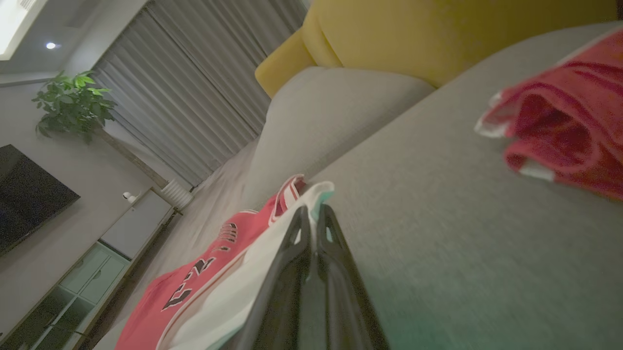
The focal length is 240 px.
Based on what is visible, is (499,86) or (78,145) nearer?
(499,86)

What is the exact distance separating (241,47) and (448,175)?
139.99 inches

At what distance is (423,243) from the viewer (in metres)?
0.166

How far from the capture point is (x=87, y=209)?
88.83 inches

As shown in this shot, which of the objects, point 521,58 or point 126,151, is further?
point 126,151

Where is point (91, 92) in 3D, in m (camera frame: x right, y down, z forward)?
(-2.460, -1.147, 2.570)

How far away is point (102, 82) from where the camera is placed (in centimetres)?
306.7

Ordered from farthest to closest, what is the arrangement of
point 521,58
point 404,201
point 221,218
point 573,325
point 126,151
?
point 126,151, point 221,218, point 521,58, point 404,201, point 573,325

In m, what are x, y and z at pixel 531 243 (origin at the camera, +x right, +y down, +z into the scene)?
(0.119, 0.026, 0.127)

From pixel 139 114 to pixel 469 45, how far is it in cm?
404.7

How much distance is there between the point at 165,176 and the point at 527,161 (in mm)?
3894

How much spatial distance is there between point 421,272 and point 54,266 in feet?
8.810

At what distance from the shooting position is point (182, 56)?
3020mm

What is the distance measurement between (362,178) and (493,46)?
0.366m

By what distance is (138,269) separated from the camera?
2.321 meters

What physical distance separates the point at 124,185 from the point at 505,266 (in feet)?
11.535

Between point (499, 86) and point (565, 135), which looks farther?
point (499, 86)

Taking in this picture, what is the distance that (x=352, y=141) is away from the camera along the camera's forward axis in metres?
0.517

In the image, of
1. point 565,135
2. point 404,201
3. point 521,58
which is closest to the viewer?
point 565,135

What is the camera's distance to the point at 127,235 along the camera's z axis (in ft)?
7.150

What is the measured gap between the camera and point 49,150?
7.447ft

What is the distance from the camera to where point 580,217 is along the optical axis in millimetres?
120

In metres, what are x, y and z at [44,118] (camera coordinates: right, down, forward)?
(-2.753, -0.783, 2.319)
